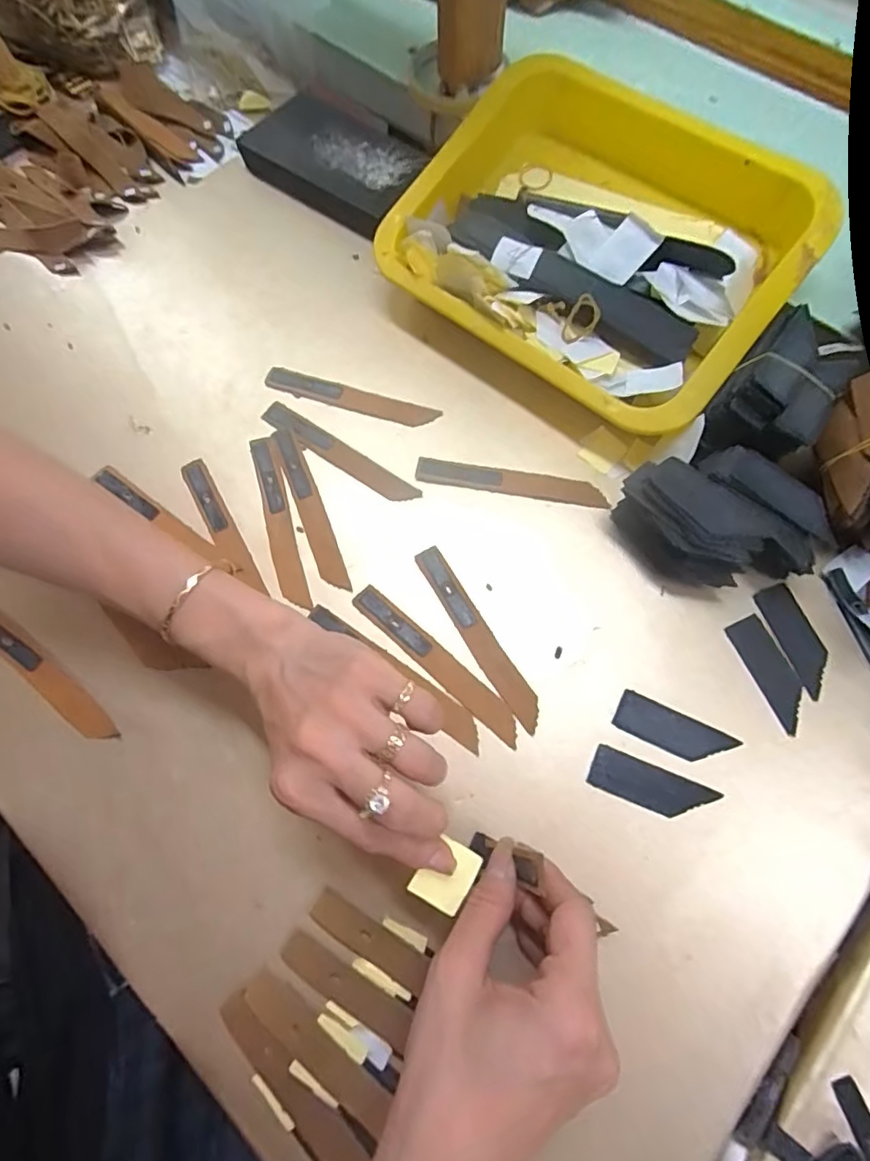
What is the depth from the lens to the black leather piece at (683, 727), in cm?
30.7
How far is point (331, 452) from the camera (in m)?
0.37
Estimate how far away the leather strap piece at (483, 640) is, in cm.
33.0
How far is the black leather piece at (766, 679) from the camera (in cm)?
31.7
